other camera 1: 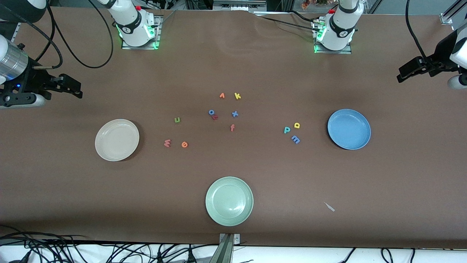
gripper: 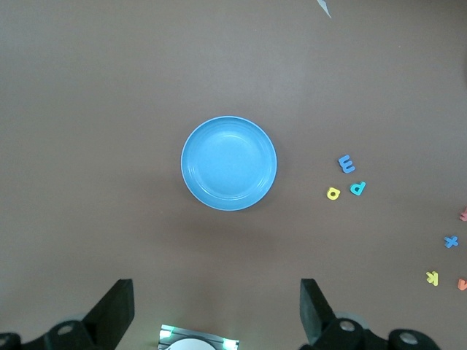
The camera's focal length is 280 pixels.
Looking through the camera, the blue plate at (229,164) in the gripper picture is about 600 mm away.
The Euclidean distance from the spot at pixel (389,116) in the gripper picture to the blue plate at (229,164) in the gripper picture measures 345 mm.
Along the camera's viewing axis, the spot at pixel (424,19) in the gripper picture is 543 mm out.
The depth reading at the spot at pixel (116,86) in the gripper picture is 581 mm.
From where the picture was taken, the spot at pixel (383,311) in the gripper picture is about 667 mm away.
